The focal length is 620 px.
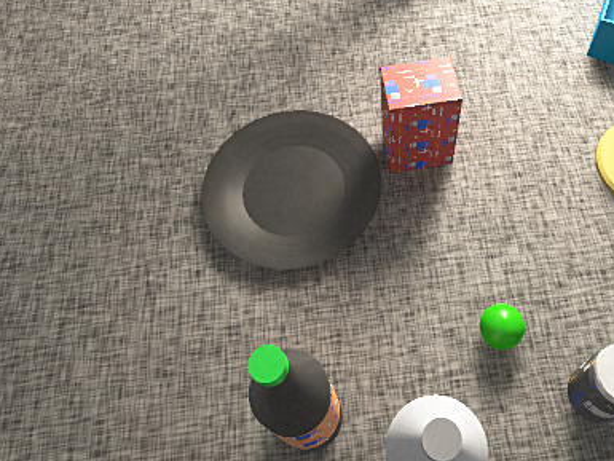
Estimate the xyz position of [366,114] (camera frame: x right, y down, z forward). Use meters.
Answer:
(0.093, -0.183, 0.970)

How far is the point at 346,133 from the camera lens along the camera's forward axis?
3.085ft

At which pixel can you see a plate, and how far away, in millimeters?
(291, 190), 928 millimeters

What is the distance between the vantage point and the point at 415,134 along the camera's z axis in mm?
829

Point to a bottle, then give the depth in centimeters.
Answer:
[294,397], 58.7 centimeters

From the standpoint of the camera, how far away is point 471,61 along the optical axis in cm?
98.7

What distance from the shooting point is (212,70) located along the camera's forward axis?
1.041 meters

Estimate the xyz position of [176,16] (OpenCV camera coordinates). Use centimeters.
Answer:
(-22.7, -37.4, 110.0)

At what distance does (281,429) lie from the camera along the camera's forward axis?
0.616m

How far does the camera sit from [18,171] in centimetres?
100.4

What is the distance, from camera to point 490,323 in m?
0.765

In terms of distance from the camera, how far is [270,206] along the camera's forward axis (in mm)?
922

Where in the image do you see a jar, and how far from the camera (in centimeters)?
[611, 383], 64.7 centimeters
